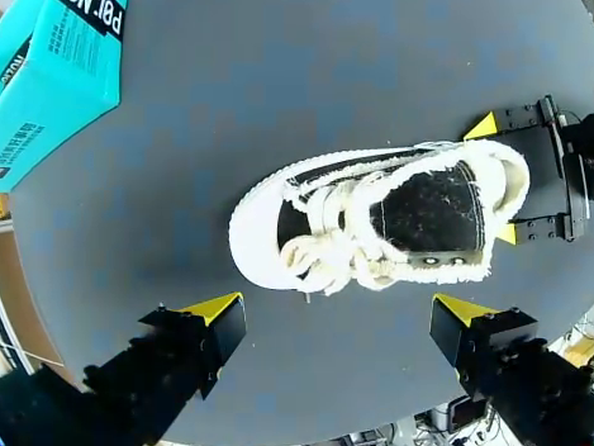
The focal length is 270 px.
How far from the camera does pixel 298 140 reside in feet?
0.741

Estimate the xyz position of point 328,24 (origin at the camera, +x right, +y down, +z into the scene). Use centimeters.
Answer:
(2.3, -19.3, 20.8)

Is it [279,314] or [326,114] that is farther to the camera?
[279,314]

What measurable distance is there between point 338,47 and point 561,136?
0.747 ft

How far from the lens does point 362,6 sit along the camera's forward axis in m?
0.202

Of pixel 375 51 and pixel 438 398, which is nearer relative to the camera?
pixel 375 51

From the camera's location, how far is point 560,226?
0.150 m

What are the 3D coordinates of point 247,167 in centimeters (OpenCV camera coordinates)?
(-4.4, -4.8, 23.2)

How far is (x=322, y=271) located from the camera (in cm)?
16.4

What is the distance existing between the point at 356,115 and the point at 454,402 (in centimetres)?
106.3

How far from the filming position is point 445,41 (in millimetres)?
200

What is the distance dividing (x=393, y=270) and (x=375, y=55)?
0.199 metres

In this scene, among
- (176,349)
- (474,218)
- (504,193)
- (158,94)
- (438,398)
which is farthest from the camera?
(438,398)

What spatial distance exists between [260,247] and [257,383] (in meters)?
0.181

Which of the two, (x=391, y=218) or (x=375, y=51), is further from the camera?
(x=375, y=51)

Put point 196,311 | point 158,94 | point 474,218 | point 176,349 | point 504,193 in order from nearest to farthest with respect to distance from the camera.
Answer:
point 176,349, point 196,311, point 474,218, point 504,193, point 158,94

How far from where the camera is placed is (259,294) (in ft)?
0.809

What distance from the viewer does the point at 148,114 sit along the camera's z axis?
23.1cm

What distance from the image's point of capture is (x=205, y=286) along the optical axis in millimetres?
249

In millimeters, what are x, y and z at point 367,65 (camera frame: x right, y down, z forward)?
(62, -147, 212)

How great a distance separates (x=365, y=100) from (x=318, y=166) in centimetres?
7.6

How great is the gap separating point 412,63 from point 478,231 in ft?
0.589

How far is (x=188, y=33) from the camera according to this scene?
21.8 centimetres
